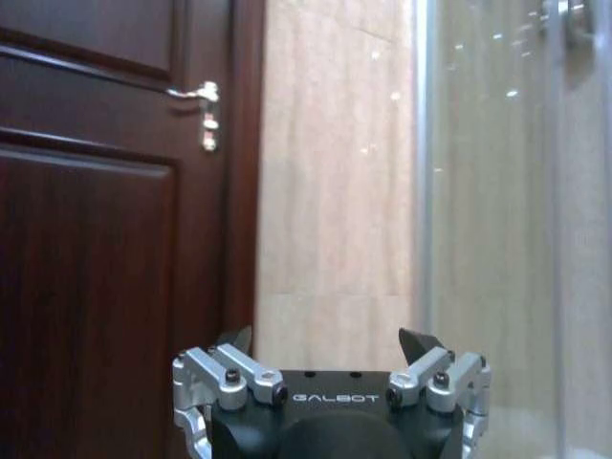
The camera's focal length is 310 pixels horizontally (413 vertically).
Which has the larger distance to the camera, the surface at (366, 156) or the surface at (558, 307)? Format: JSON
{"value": "surface at (366, 156)"}
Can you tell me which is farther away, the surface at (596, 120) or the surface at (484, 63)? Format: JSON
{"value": "surface at (484, 63)"}
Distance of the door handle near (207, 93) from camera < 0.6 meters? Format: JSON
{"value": false}
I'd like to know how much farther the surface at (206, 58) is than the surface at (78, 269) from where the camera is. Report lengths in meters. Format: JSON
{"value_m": 0.143}
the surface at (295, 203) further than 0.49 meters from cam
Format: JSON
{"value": true}
